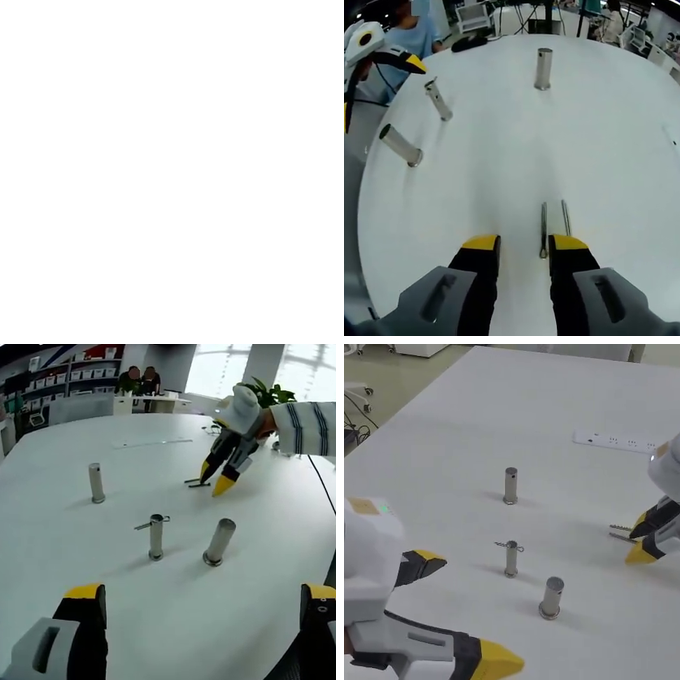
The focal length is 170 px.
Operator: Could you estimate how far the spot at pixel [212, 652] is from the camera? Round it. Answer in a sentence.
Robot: Seen from the camera, the spot at pixel [212, 652] lies at a depth of 5 inches.
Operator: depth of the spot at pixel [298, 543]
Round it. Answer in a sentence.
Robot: The spot at pixel [298, 543] lies at roughly 10 inches from the camera.
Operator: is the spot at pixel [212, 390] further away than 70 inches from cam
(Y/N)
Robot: Y
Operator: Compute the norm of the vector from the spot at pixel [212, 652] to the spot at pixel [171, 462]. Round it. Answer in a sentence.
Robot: The direct distance between the spot at pixel [212, 652] and the spot at pixel [171, 462] works out to 16 inches.
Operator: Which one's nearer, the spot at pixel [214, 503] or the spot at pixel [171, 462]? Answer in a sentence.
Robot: In the comparison between the spot at pixel [214, 503] and the spot at pixel [171, 462], the closer to the camera is the spot at pixel [214, 503].
